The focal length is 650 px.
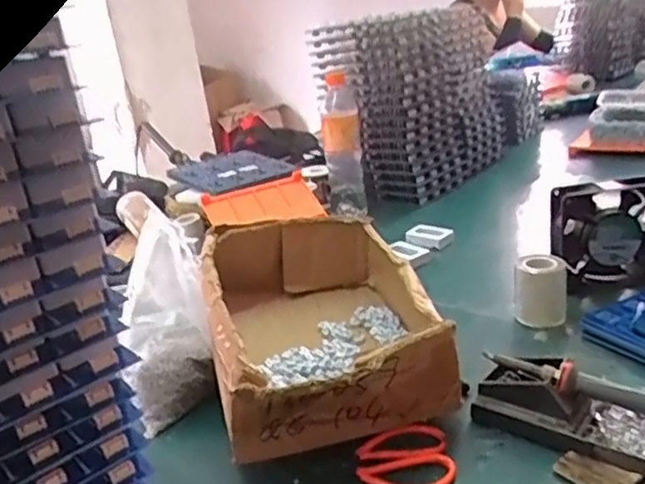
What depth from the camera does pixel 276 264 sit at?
29.01 inches

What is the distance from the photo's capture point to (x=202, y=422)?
61.7 centimetres

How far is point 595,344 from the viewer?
632 mm

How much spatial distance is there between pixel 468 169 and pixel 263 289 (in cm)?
63.6

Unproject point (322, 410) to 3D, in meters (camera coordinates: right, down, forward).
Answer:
(0.000, 0.134, 0.519)

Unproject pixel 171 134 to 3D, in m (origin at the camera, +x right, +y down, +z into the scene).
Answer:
(-0.634, -0.452, 2.736)

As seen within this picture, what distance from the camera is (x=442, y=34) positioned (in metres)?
1.26

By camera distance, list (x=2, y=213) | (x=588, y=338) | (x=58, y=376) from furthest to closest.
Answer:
(x=588, y=338), (x=58, y=376), (x=2, y=213)

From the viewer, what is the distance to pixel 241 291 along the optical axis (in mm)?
727

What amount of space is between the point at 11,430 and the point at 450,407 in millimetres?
347

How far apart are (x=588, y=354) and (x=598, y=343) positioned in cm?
2.3

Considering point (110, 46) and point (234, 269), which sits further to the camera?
point (110, 46)

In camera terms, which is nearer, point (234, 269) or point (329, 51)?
point (234, 269)

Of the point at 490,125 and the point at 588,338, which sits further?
the point at 490,125

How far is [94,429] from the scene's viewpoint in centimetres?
40.7

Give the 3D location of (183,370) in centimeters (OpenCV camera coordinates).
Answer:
(-13.5, 12.4, 63.0)

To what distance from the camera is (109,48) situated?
8.076 ft

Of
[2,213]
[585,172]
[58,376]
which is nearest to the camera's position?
[2,213]

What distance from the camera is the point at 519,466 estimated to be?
50.9 centimetres

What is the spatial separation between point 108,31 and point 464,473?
7.714 ft

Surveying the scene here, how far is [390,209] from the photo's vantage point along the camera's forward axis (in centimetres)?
109.9

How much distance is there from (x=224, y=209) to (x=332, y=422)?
1.702 ft

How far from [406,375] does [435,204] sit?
1.992 feet
